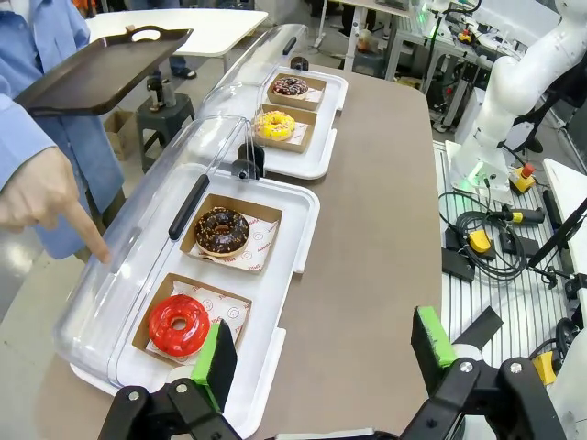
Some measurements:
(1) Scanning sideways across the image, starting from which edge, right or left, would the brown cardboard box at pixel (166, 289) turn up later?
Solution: right
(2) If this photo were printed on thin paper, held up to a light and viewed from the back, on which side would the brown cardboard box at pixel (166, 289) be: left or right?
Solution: right
